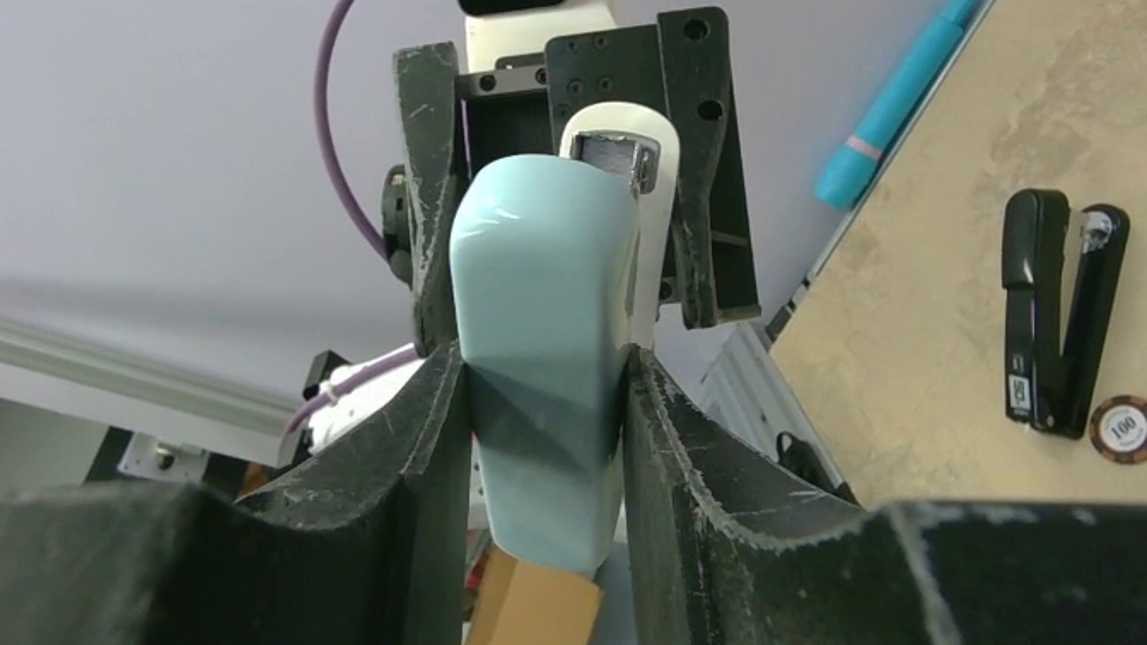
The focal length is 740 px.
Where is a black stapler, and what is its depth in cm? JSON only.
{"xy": [1062, 249], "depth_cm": 45.3}
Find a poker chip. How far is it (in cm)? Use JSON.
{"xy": [1129, 427], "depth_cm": 42.0}
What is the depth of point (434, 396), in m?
0.114
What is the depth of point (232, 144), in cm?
70.8
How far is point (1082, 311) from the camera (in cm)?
46.1
